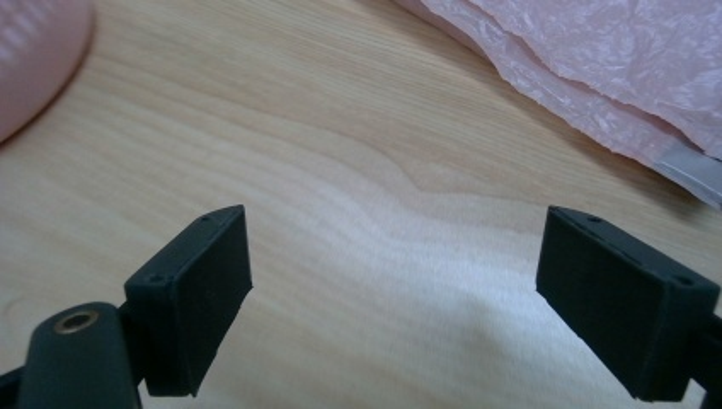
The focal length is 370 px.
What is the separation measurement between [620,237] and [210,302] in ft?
0.283

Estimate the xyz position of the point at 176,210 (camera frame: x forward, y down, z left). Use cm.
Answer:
(17.0, 0.3, 8.5)

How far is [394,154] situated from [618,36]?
0.404 ft

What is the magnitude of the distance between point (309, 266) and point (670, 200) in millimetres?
149

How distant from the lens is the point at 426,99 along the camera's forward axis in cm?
18.0

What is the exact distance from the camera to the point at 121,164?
0.184 m

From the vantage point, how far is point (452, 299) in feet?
0.466

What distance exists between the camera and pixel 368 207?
161 millimetres

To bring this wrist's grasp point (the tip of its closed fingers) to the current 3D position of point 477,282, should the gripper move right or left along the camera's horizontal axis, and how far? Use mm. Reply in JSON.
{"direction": "right", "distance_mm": 37}

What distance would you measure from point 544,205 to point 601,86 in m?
0.064

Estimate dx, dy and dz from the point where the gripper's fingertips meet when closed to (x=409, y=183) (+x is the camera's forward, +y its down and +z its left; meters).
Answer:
(0.051, -0.016, -0.013)

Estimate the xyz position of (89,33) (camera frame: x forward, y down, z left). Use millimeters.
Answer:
(223, -103, 164)

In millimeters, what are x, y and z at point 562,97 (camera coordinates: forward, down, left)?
(166, -48, -91)

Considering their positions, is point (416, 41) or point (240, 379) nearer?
point (240, 379)

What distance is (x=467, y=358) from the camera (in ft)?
0.437

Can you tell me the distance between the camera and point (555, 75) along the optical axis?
0.170m

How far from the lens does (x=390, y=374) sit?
0.440 feet

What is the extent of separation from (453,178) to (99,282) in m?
0.161

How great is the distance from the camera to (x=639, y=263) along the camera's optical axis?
6.8cm

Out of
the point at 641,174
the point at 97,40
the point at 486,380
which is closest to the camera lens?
the point at 486,380

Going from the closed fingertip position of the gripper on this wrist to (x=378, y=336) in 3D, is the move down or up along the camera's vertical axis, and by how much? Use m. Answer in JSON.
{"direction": "down", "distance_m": 0.044}

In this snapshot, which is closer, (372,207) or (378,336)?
(378,336)

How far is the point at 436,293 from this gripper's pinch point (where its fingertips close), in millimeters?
47

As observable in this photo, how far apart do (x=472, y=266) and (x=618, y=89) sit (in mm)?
105

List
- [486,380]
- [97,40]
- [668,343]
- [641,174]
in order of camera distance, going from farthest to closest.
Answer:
[97,40]
[641,174]
[486,380]
[668,343]

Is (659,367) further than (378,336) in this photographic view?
No

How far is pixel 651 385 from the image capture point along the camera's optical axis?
6.7cm
